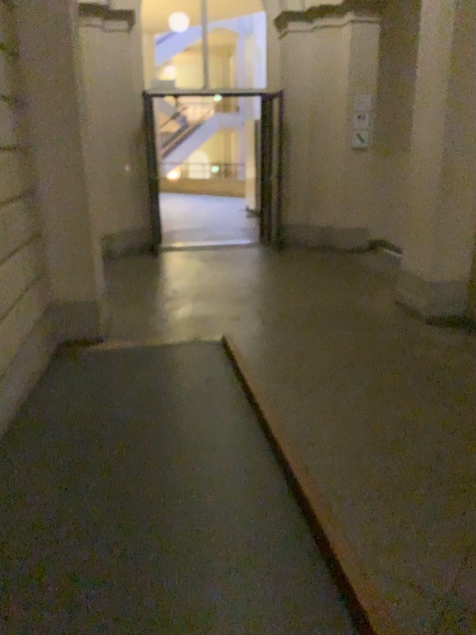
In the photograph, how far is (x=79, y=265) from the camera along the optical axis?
158 inches

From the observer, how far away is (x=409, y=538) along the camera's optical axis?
2047mm

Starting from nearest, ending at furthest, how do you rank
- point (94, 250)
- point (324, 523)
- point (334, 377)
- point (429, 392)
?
point (324, 523) < point (429, 392) < point (334, 377) < point (94, 250)

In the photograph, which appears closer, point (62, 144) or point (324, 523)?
point (324, 523)

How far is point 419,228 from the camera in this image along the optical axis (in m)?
4.41

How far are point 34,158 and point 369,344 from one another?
2752 millimetres

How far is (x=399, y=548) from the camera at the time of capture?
1996mm

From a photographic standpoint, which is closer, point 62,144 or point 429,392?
point 429,392

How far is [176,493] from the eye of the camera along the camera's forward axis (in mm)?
1986

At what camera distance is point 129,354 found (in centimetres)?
373

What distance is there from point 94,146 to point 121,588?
385 centimetres

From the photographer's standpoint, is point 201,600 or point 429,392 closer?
point 201,600

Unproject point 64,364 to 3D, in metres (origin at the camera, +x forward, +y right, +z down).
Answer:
(3.54, -1.15, 0.36)

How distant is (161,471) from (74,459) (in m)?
0.41

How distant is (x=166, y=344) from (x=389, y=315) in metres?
1.99

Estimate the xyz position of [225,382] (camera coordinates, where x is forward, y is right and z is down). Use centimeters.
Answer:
(314, -7, 42)

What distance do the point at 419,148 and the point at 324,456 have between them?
2829mm

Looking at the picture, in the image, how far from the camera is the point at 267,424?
240 centimetres

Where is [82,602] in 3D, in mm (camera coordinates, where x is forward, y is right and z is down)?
(1462, -426, 802)

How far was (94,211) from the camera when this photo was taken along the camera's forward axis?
4.45m

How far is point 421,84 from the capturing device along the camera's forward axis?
13.7 ft

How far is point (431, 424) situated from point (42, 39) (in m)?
3.39

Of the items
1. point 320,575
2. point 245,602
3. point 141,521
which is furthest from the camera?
point 141,521
